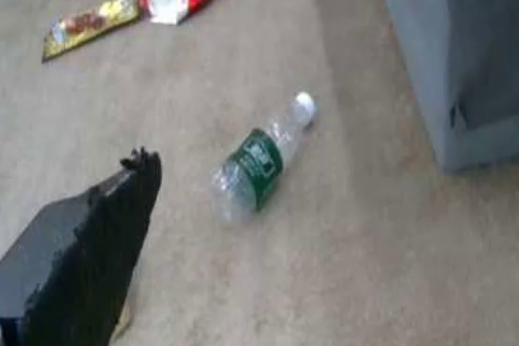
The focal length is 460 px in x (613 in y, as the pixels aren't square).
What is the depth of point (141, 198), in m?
0.10
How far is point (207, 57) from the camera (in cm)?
81.1
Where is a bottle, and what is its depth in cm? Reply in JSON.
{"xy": [259, 160], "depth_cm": 57.6}
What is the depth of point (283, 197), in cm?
61.0
